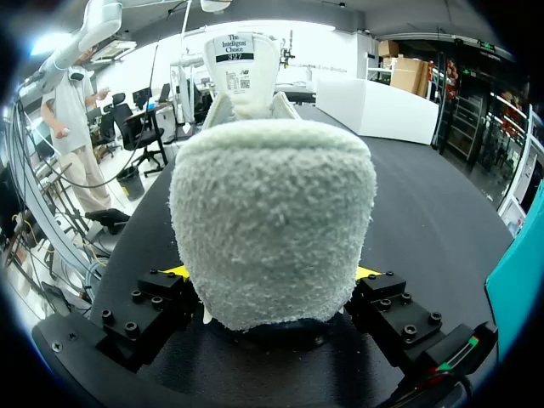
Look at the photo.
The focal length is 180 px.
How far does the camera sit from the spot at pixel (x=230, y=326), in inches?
2.4
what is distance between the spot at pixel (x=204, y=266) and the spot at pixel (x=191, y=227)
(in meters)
0.014
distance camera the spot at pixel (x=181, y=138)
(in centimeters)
165.0
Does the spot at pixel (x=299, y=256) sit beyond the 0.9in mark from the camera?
Yes.
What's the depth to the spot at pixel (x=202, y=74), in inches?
125.3
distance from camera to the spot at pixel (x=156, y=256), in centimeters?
13.4
